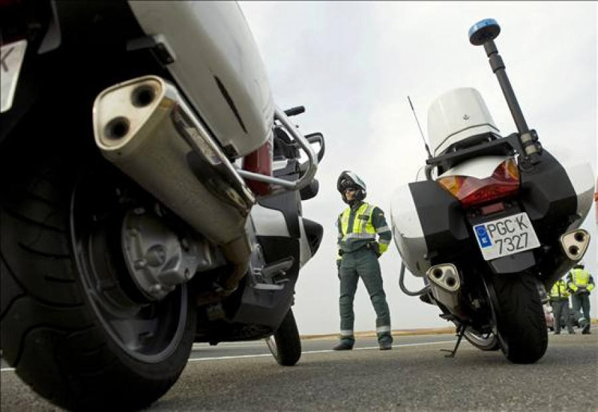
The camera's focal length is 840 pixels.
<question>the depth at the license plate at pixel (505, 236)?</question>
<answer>About 3.08m</answer>
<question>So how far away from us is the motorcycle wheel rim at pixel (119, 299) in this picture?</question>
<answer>About 2.18m</answer>
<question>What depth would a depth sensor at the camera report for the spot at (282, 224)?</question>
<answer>About 3.09m</answer>
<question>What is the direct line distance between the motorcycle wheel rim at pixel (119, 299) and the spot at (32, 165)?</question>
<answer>About 0.41m</answer>
